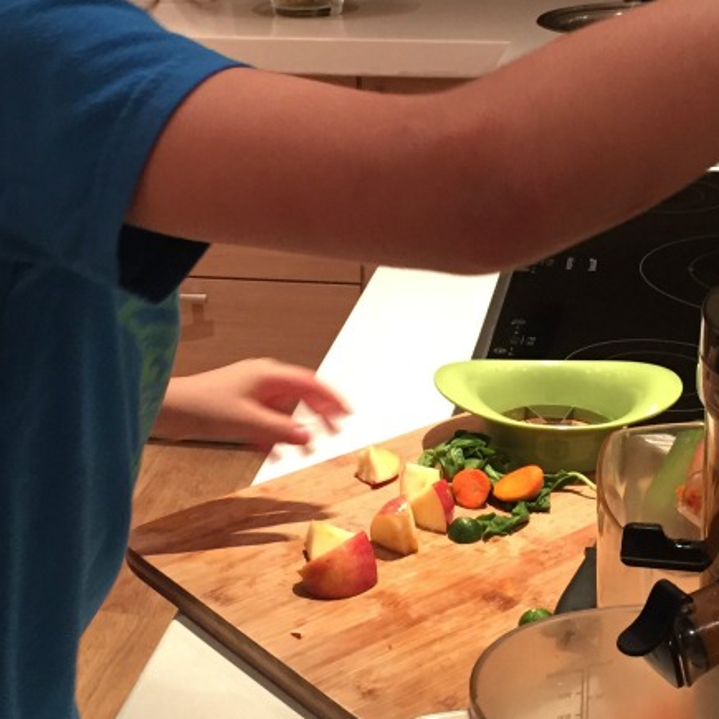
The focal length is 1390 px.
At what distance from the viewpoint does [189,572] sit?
87 centimetres

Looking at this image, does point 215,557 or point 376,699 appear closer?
point 376,699

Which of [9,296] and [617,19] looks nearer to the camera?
[617,19]

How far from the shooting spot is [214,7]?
297 centimetres

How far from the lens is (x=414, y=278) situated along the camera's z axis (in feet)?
4.75

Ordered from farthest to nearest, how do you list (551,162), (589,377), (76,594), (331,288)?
(331,288)
(589,377)
(76,594)
(551,162)

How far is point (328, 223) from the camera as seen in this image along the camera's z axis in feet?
1.58

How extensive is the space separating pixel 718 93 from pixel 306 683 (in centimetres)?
43

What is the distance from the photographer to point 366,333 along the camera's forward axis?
130 cm

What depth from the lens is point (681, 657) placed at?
512mm

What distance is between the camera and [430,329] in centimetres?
131

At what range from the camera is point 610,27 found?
0.47m

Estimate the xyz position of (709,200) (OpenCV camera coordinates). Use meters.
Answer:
(0.42, -0.19, 1.67)

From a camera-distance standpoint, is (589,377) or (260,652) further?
(589,377)

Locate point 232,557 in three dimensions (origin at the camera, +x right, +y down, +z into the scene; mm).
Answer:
(-81, 126, 889)

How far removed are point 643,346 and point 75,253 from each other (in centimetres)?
82

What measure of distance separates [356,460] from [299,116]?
1.84 ft

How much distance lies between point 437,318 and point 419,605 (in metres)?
0.53

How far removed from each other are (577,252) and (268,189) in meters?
1.07

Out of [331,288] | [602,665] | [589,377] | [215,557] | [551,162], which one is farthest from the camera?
[331,288]

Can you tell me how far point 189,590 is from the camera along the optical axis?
85 centimetres

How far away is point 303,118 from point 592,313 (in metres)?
0.89

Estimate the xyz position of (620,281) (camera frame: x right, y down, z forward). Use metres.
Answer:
(0.27, -0.08, 1.42)
